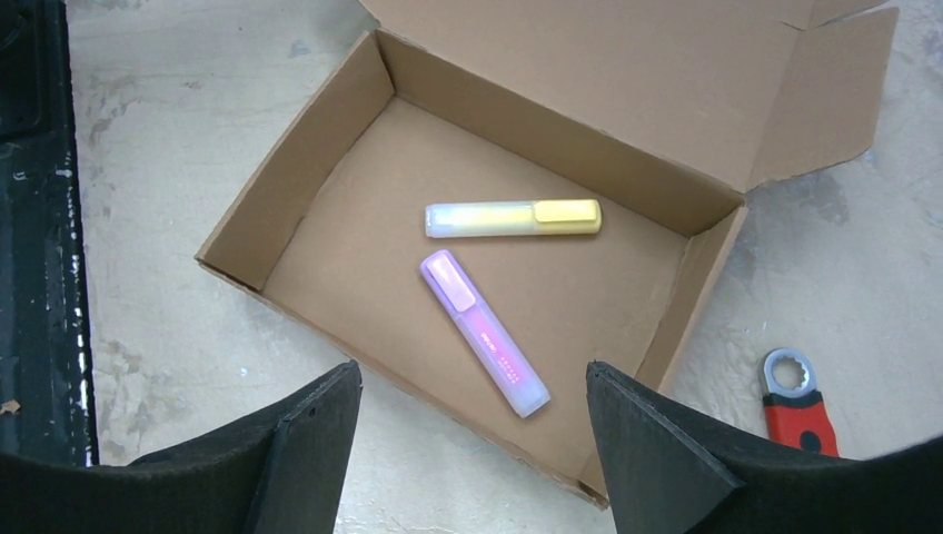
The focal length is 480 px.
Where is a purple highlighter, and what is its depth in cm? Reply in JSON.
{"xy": [512, 373], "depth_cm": 29.2}
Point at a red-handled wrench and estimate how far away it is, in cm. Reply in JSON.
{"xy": [796, 417], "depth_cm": 28.5}
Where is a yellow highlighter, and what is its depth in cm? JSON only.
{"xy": [532, 217], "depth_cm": 32.0}
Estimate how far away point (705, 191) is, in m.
0.286
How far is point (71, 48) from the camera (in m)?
0.389
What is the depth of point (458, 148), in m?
0.354
